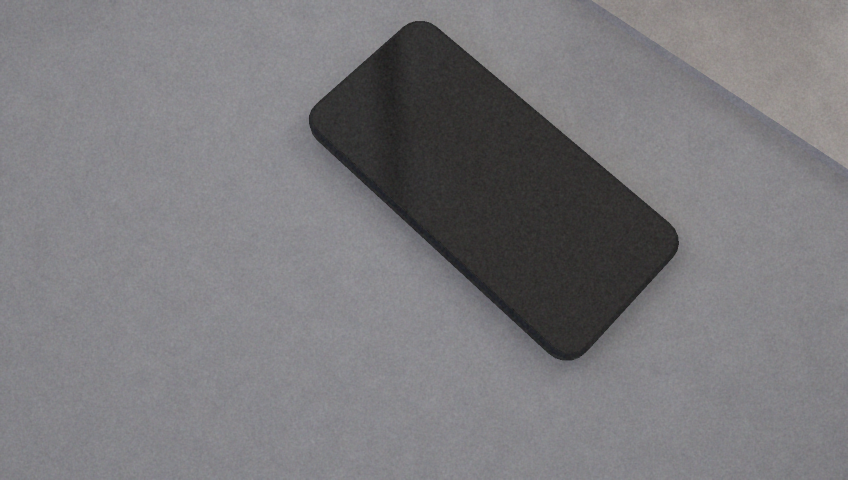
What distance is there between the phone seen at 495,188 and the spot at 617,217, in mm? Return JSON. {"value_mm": 52}
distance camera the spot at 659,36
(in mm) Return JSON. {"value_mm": 374}
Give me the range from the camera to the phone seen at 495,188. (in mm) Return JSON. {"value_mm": 348}
